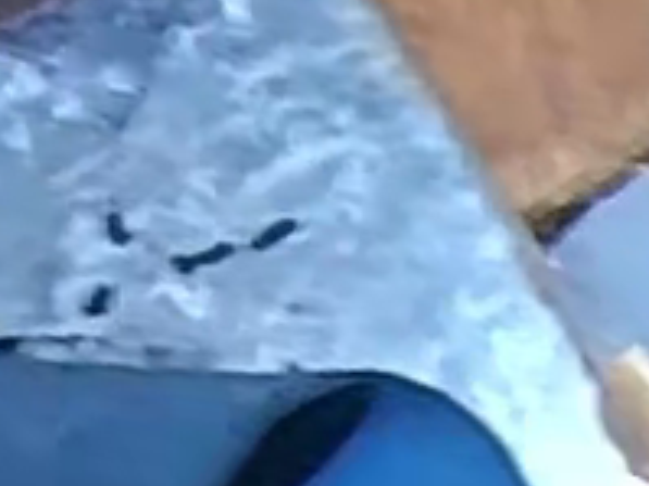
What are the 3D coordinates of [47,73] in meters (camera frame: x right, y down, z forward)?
(-0.064, -0.039, 0.510)

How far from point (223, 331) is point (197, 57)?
0.228ft

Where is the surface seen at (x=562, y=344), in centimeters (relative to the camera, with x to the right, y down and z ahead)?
(5.0, 2.1, 44.8)

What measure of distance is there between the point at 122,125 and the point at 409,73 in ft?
0.22

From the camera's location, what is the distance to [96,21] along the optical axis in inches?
20.18

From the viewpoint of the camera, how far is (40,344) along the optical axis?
479 mm

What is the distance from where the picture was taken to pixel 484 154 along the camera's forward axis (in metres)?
0.48

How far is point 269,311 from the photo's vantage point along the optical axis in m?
0.47

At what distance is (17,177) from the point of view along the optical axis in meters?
0.50

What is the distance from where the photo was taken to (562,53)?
0.49 metres

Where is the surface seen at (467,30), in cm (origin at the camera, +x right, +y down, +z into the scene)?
(3.3, -4.9, 49.2)

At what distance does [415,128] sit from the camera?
0.48 metres

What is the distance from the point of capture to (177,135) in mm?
494

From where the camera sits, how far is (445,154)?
0.48m
